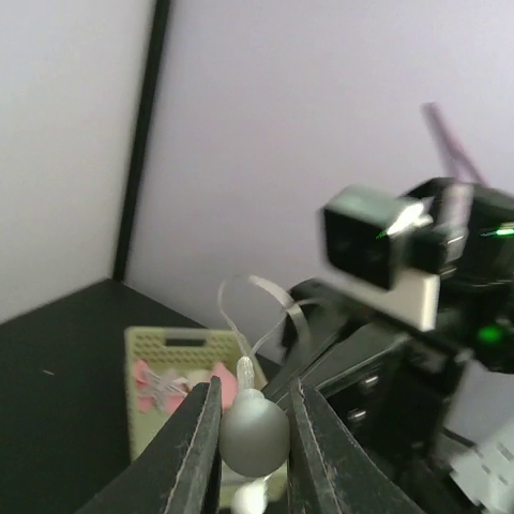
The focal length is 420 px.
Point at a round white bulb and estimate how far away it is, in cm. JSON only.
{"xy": [255, 425], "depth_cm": 8.1}
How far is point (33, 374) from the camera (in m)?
0.667
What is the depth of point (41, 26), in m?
0.617
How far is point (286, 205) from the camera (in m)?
0.828
